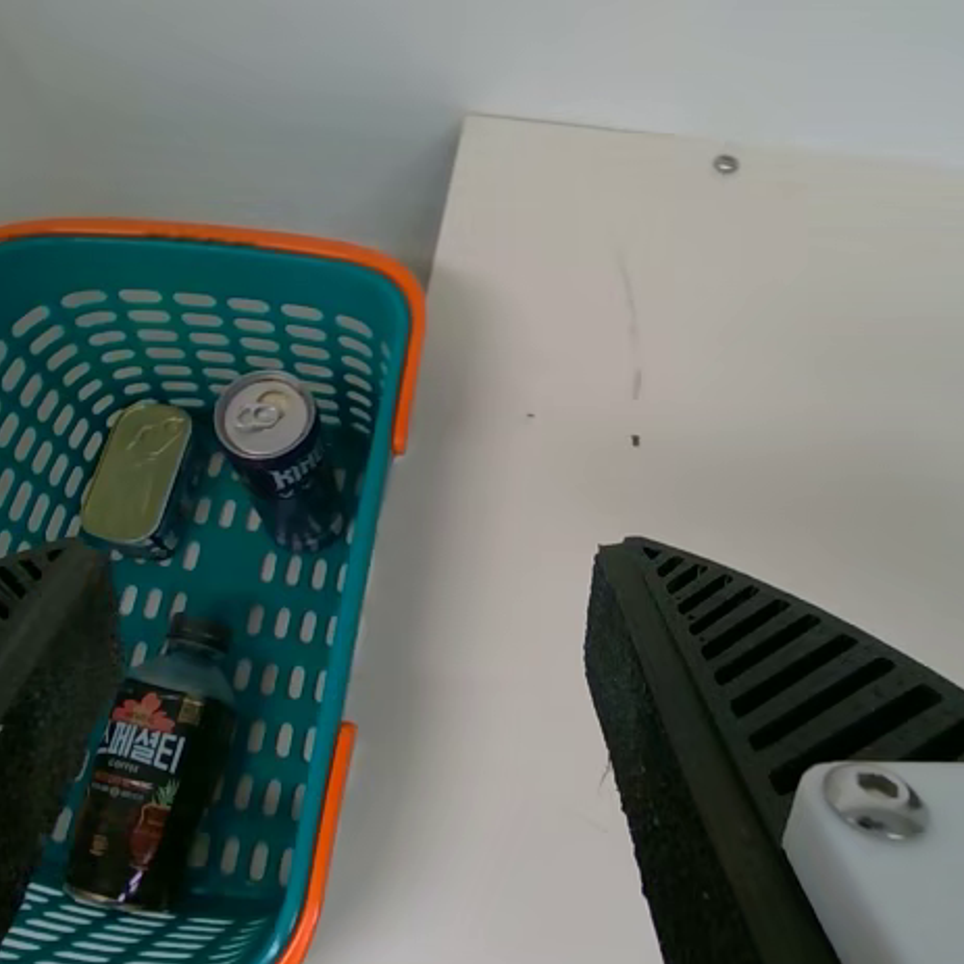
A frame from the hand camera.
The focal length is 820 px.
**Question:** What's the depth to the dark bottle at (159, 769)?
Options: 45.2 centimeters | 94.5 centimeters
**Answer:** 45.2 centimeters

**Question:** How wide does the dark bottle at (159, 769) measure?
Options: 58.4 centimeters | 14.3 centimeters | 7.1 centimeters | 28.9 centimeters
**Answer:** 7.1 centimeters

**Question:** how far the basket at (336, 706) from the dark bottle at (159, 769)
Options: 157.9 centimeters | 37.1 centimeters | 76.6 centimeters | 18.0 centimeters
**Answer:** 18.0 centimeters

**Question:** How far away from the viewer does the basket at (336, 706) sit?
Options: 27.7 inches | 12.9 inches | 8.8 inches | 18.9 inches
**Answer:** 12.9 inches

